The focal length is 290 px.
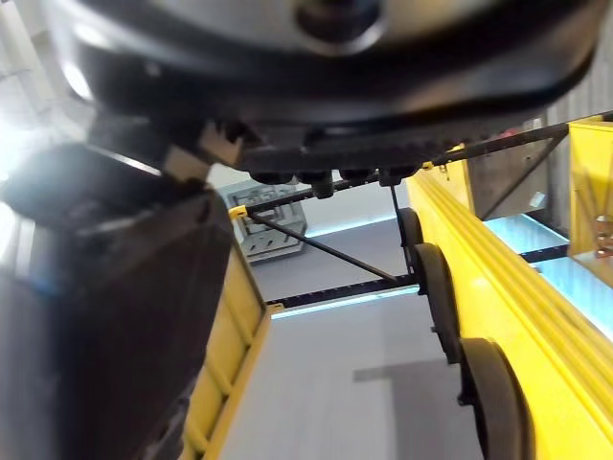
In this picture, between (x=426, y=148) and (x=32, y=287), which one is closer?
(x=32, y=287)

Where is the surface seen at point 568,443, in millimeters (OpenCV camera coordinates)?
(200, 162, 220)

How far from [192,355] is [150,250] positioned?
26 mm

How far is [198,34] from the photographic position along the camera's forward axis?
0.04 m

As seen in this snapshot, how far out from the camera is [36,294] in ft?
0.13

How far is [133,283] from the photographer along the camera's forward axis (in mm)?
52

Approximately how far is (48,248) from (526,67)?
0.08 metres

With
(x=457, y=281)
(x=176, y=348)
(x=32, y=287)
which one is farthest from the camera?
(x=457, y=281)

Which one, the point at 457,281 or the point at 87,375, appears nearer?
the point at 87,375

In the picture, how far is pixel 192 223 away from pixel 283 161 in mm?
26

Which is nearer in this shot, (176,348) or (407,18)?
(407,18)

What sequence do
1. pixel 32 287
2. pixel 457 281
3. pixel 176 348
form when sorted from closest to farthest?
1. pixel 32 287
2. pixel 176 348
3. pixel 457 281

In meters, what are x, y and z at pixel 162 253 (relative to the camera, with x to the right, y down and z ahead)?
(-0.029, 0.003, 0.057)

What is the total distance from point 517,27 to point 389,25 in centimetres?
1.9

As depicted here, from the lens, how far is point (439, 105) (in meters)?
0.05

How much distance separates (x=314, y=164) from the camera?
7.3cm

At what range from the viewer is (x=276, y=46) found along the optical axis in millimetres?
43

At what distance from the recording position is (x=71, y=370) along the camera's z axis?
0.145ft

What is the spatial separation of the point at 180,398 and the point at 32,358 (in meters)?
0.03

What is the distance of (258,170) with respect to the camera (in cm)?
7.7

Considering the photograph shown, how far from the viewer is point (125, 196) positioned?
55 mm

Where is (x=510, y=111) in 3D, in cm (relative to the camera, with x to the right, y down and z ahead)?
(3.7, -2.3, 5.4)
